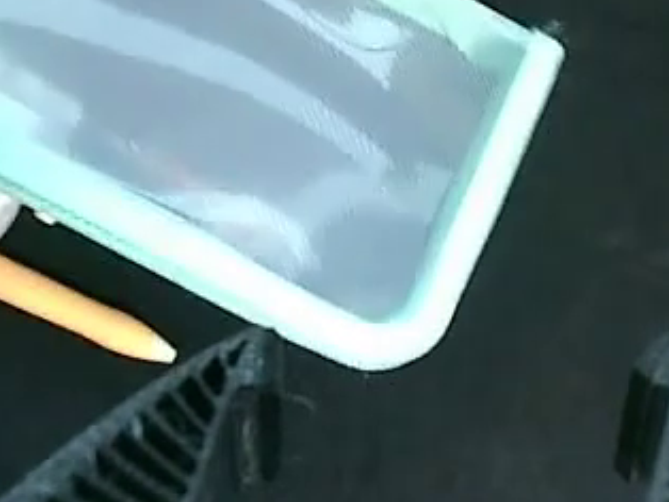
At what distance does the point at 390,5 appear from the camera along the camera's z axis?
31.5 centimetres

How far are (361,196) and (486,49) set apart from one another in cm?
6.4

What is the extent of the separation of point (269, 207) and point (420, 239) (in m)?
0.048

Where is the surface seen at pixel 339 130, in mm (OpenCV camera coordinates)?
(2, -38, 304)

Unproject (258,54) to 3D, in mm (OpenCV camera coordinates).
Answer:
(-24, -63, 303)

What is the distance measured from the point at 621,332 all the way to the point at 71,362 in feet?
0.571

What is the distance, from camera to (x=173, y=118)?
29.2 cm

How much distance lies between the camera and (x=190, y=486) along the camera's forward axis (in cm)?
10.6

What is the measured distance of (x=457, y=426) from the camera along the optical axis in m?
0.304

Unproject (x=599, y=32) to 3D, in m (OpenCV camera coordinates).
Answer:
(0.093, -0.076, 0.338)

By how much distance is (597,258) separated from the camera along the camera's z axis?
1.058ft

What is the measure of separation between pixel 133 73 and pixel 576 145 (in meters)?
0.149

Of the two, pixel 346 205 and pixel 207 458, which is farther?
pixel 346 205

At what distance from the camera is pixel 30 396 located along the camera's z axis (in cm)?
28.1

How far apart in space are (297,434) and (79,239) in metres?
0.088

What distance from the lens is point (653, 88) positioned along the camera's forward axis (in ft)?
1.109

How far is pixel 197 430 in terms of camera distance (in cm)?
11.7

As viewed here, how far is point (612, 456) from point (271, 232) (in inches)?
5.07

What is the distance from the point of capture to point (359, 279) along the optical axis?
294mm

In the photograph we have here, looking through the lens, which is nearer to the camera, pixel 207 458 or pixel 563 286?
pixel 207 458

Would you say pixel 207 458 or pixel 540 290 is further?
pixel 540 290
